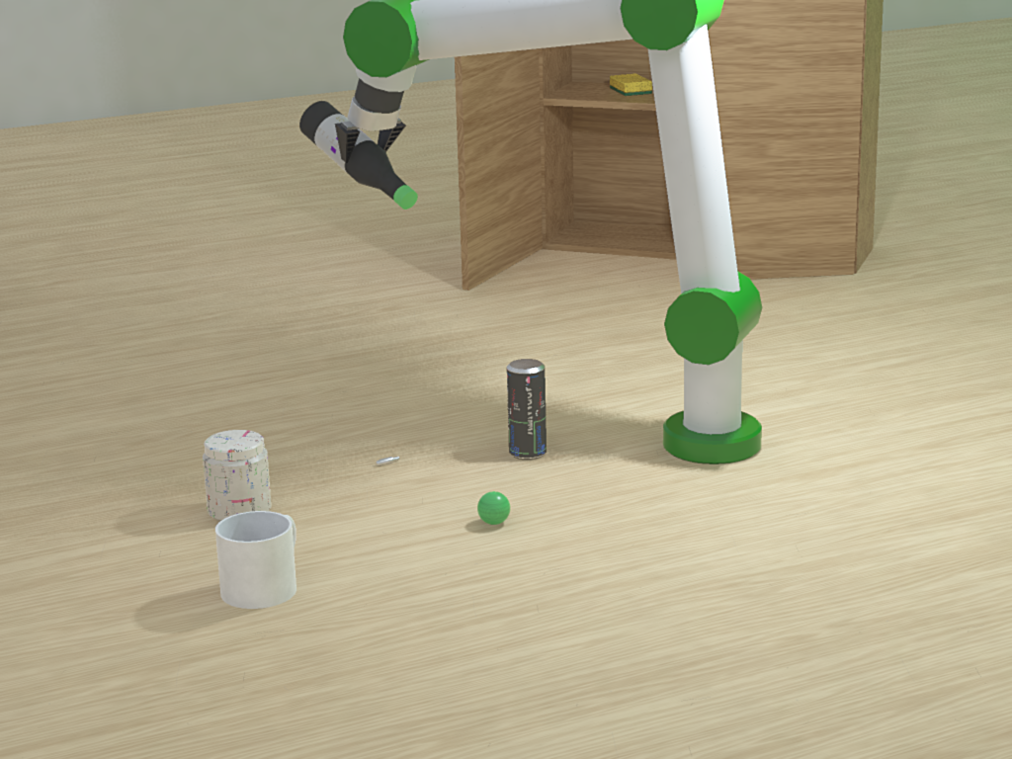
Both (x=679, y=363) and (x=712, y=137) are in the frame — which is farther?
(x=679, y=363)

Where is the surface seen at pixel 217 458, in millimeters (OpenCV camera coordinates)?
(-369, 101, 2424)

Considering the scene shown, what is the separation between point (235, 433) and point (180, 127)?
8.008 ft

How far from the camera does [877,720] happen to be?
1944 mm

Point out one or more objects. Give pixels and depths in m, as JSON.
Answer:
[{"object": "jar", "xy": [235, 473], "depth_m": 2.424}, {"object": "bottle", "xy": [363, 155], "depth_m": 2.696}]

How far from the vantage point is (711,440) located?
8.500 ft

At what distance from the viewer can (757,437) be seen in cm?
261.8

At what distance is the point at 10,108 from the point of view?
480.3 centimetres

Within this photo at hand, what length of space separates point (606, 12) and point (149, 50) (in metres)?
2.684

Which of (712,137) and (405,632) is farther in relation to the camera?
(712,137)

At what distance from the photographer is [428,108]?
491.8 centimetres

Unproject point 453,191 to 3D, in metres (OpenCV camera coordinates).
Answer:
(-0.114, -0.406, 4.082)

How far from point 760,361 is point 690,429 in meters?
0.408

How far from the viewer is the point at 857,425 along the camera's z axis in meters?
2.725

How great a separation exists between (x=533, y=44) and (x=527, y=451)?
1.821ft

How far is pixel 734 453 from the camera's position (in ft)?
8.516

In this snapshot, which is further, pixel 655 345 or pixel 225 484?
pixel 655 345

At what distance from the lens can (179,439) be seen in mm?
2741
